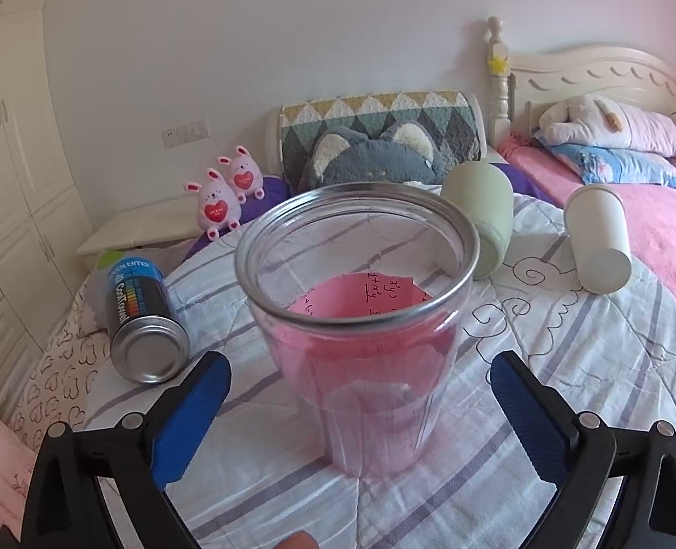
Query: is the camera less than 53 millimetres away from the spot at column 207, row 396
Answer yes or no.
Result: No
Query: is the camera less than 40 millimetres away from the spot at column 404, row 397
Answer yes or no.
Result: No
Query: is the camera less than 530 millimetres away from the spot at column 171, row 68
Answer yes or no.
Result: No
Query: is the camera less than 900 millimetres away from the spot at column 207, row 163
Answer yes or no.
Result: No
